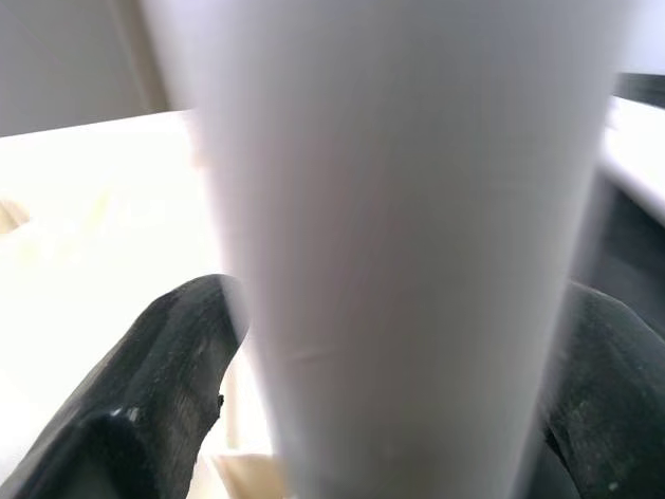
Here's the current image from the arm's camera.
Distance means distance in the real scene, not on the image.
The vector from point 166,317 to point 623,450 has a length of 7.1 centimetres.
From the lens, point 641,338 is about 6.6 centimetres away.
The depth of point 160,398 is 6.1 centimetres.
